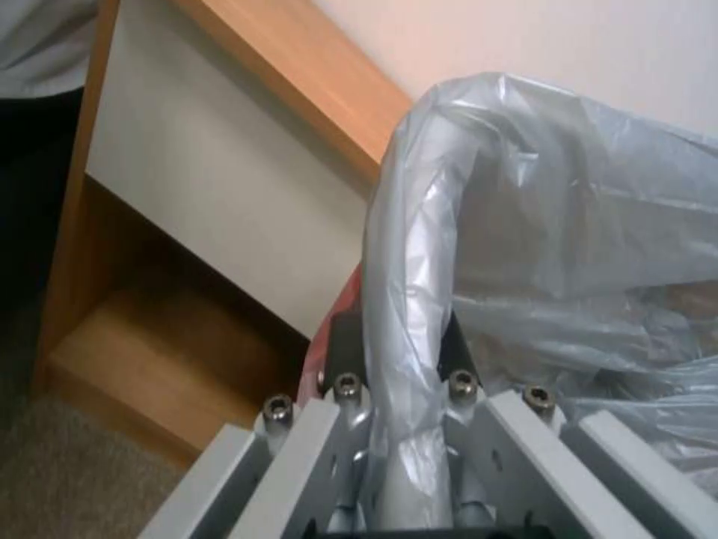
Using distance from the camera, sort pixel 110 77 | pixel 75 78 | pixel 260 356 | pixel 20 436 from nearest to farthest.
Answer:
pixel 110 77
pixel 75 78
pixel 20 436
pixel 260 356

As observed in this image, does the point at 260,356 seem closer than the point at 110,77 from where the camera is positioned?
No

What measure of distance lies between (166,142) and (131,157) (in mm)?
38

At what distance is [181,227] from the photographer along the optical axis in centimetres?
34.4

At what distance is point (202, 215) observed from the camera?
337 millimetres

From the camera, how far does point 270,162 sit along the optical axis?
31.2 centimetres

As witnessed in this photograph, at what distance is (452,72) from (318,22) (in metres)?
0.228

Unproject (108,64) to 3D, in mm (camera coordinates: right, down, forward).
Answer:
(-201, -126, 288)

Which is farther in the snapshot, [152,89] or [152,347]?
[152,347]

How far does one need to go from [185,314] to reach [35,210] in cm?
22.7

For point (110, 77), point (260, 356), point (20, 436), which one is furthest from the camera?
point (260, 356)

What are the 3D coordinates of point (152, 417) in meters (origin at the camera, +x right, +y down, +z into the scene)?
(-0.265, 0.138, 0.463)

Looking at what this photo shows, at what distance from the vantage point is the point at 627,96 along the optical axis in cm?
57.2

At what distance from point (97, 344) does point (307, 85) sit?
0.388 meters

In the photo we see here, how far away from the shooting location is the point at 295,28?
1.236 feet

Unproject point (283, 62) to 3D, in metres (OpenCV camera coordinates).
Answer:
(-0.061, -0.127, 0.291)

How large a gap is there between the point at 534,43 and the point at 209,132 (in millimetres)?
494

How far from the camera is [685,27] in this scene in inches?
20.83

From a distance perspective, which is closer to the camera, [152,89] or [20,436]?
[152,89]

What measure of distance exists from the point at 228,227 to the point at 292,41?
145 millimetres

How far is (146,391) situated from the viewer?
18.64 inches

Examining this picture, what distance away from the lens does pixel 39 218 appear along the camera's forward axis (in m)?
0.529

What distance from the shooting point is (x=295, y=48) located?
0.336m
